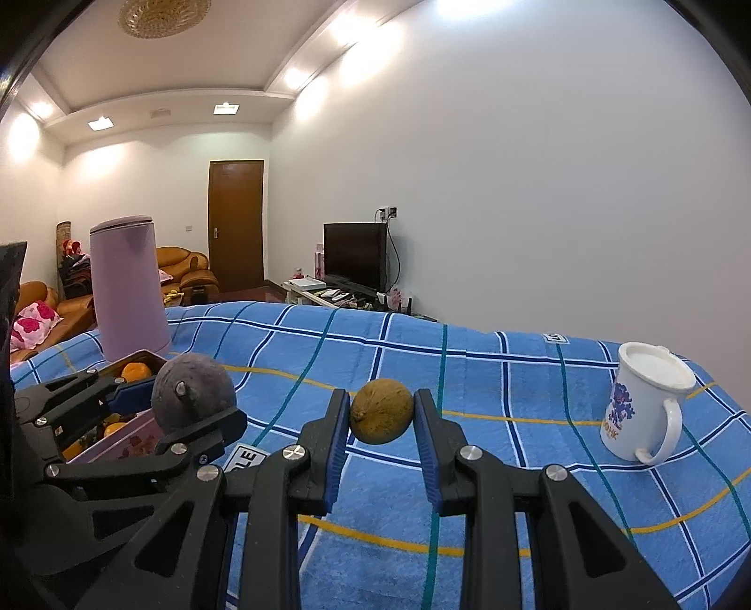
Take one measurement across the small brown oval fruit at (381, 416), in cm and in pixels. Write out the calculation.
Physical size ~ 2.7 cm
Endpoints: (381, 378), (381, 444)
Apparent size = 444 - 378 = 66 px
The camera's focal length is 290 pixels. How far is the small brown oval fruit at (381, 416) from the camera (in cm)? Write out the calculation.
Distance from the camera = focal length * physical size / apparent size = 290 * 2.7 / 66 = 11.9 cm
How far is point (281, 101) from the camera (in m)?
2.883
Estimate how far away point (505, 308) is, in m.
1.291
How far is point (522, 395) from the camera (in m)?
0.290
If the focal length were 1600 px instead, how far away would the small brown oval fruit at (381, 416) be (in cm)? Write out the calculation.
Distance from the camera = focal length * physical size / apparent size = 1600 * 2.7 / 66 = 65.5 cm
